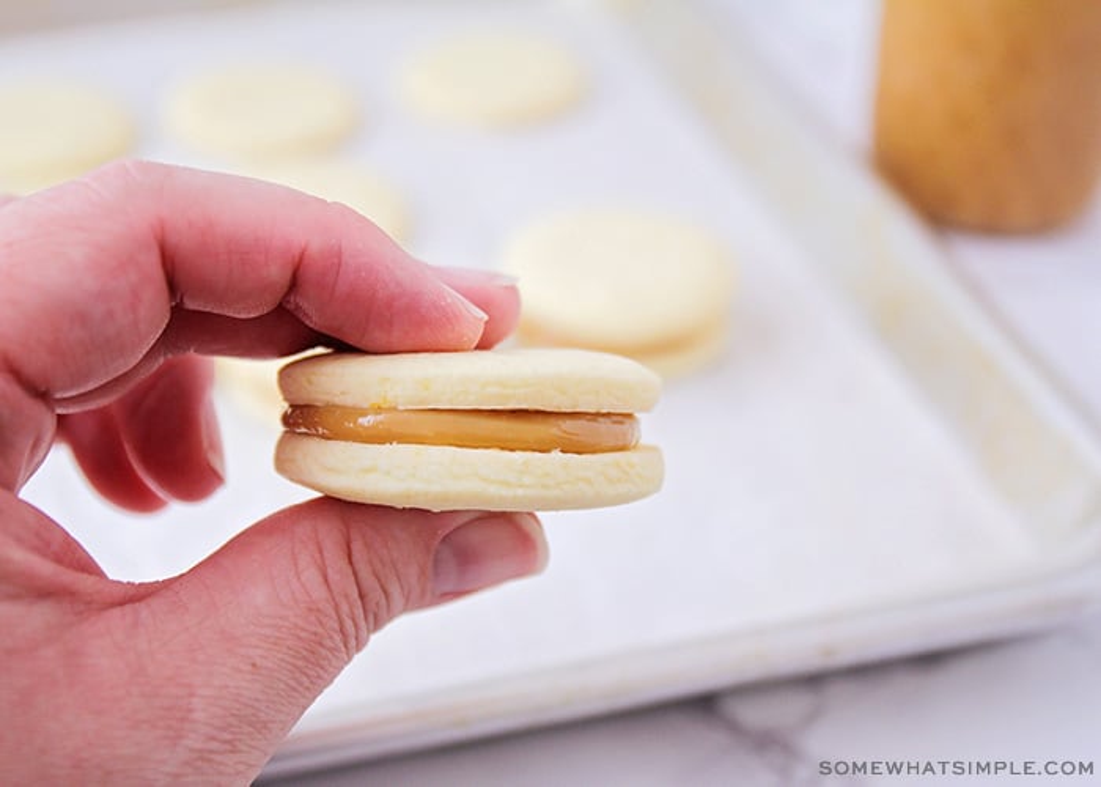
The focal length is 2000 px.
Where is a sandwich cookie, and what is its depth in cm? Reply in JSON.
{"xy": [471, 428], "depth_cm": 29.4}
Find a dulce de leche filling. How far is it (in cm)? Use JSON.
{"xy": [469, 427], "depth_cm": 29.4}
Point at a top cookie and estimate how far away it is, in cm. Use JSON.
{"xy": [472, 381], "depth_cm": 29.2}
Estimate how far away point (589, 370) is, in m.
0.299
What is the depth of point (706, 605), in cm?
40.6
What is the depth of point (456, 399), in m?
0.292
